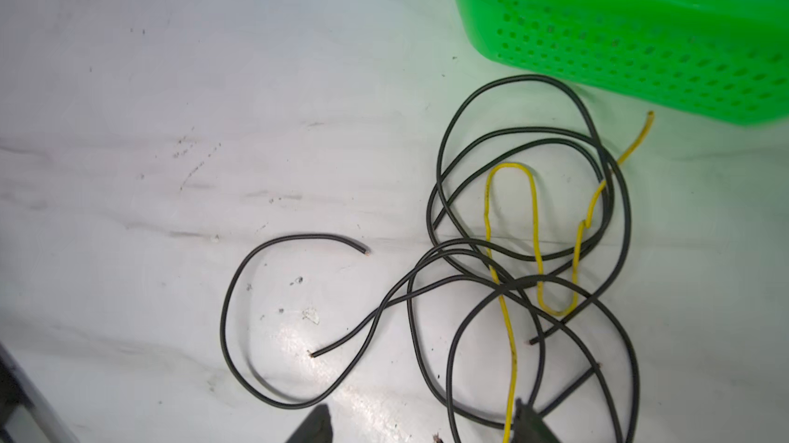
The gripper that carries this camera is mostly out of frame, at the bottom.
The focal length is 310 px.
<question>What vertical jog, in the gripper's frame, puts the fingertips in line with the green basket near <731, 52>? Report lengths in cm. Just the number. Count up as positive.</question>
<answer>9.8</answer>
<question>How far to the left or right of where the gripper is pointing is the green basket near <731, 52>? Report lengths in cm. Just the number. Positive means right.</question>
<answer>12.2</answer>
<question>How far does the hand need to go straight ahead to be even with the green basket near <731, 52>? Report lengths in cm. Just the number.</question>
<answer>8.2</answer>
